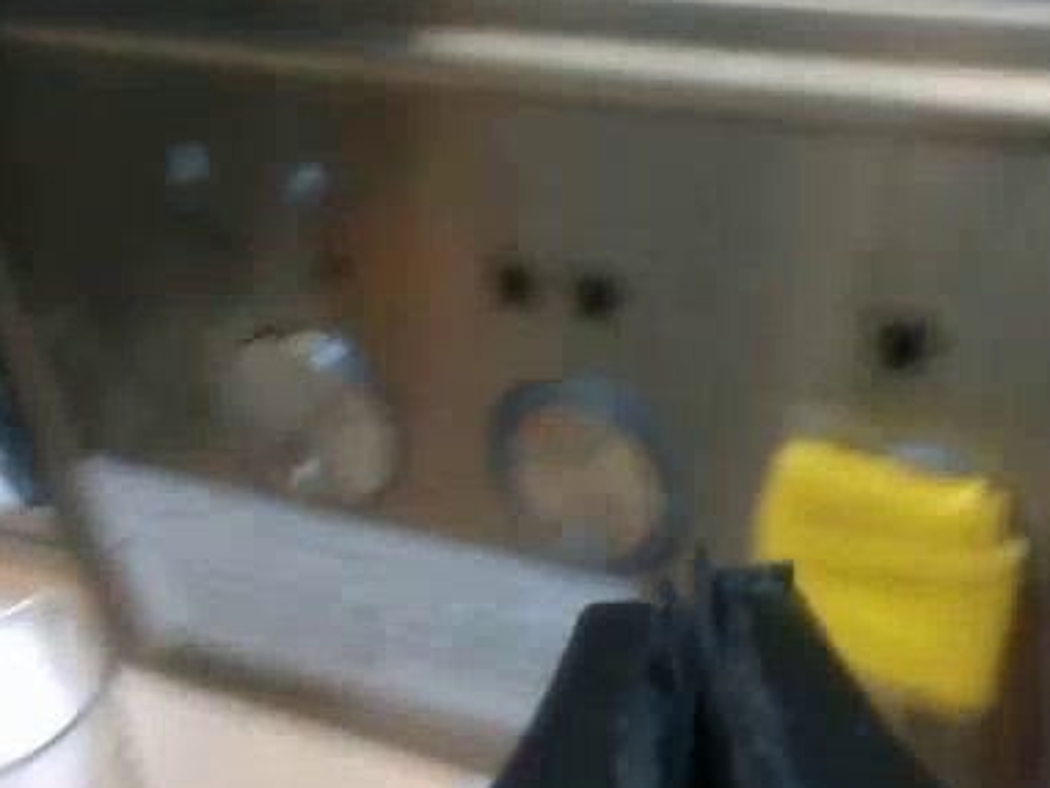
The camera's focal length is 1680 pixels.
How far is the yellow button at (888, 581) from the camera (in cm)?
13.1
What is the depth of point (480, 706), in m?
0.17
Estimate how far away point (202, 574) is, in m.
0.18
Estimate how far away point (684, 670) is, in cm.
10.5
